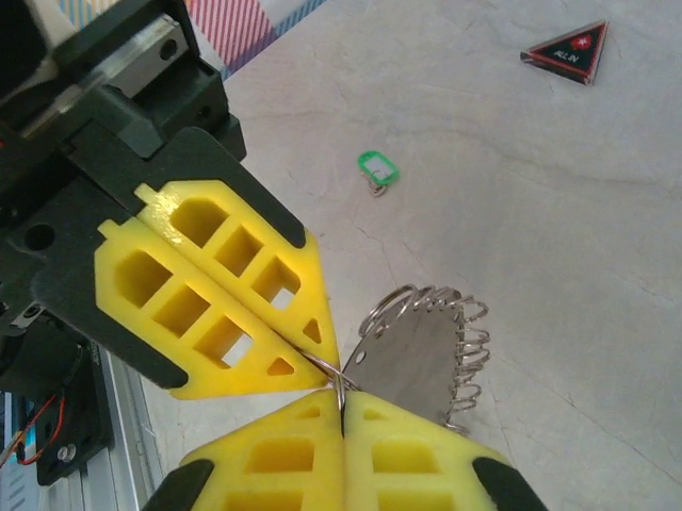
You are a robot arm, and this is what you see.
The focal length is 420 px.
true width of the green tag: 1.0 inches
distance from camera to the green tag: 14.4 inches
